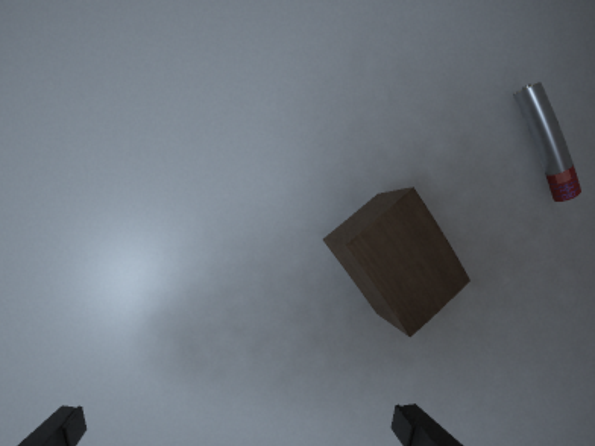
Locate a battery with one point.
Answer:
(548,141)

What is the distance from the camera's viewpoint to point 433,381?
17.9 centimetres

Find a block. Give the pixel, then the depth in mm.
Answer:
(398, 258), 132 mm

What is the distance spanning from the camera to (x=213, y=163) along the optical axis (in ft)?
0.526

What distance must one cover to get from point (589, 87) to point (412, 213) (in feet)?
0.748

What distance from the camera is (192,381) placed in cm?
15.9

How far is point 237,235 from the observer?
0.162 m

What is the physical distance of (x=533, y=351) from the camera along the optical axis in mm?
192

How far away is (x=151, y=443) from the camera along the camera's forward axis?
0.155 m

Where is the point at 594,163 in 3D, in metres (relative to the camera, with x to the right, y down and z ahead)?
(0.224, -0.048, 0.202)

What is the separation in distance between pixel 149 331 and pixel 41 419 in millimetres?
96

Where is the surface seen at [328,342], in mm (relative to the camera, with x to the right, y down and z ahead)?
(16, 58, 169)

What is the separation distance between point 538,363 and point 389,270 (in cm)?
16.4

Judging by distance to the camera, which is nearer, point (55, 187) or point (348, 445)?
point (55, 187)

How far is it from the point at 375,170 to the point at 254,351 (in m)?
0.106

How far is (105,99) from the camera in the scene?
5.96 inches

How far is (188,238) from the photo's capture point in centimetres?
15.9

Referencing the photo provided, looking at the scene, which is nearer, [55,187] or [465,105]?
[55,187]
